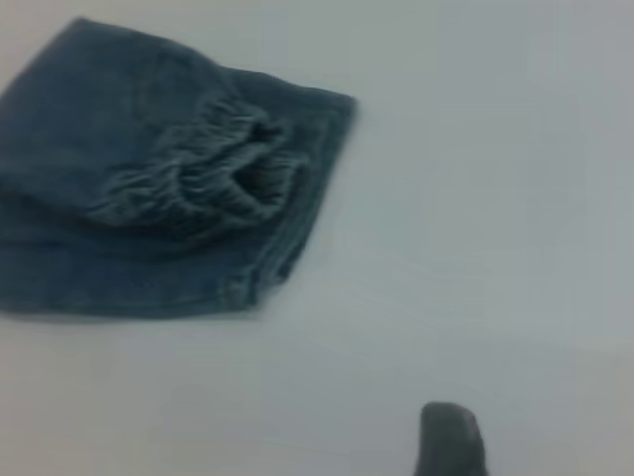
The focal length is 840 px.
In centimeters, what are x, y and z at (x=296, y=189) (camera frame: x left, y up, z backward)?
(1.4, 3.3, -57.0)

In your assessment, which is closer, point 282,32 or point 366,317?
point 366,317

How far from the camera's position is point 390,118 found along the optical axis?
619 mm

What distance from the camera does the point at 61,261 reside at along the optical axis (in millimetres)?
546

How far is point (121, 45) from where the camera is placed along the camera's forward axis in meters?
0.672

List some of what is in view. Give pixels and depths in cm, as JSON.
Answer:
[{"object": "pants", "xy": [114, 186], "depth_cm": 52.8}]

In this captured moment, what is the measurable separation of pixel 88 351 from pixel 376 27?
1.161 ft

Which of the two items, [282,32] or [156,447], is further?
[282,32]

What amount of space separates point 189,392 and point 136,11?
39.6cm

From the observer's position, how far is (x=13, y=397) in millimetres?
502

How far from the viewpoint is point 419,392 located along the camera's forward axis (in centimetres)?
47.5

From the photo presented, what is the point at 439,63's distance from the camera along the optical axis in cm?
65.1

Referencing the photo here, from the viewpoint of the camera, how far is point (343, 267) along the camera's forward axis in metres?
0.536

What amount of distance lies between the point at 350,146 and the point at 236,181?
104 millimetres

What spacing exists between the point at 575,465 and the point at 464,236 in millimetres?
161

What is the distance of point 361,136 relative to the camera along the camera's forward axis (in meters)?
0.609

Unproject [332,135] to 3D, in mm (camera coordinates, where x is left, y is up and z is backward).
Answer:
(-11, 74, -607)
